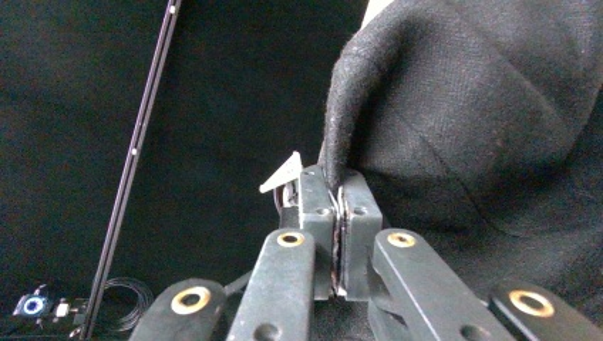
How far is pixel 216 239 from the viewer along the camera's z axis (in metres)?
1.406

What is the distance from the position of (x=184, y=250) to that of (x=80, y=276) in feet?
1.289

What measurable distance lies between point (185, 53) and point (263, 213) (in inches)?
30.04

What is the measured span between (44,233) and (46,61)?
2.017ft

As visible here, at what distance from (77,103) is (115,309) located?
85.9 centimetres

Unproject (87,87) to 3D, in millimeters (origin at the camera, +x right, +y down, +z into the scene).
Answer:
(-748, -290, 1075)

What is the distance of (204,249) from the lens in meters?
1.394

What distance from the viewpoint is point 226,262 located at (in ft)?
4.762

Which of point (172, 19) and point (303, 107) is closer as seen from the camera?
point (172, 19)

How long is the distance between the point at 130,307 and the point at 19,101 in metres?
0.899

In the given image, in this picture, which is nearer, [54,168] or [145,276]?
[54,168]

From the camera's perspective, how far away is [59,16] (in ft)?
3.293

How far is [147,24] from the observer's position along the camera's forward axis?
1098mm

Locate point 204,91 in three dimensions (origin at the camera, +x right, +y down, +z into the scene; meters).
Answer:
(-0.389, -0.316, 1.240)

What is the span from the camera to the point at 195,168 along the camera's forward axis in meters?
1.296

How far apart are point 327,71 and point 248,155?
0.531 meters

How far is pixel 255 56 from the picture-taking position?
1286 mm

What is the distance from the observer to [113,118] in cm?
112.5

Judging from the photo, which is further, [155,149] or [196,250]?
[196,250]

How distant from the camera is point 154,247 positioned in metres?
1.306

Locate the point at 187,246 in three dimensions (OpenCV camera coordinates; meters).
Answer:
(-0.502, 0.337, 1.360)
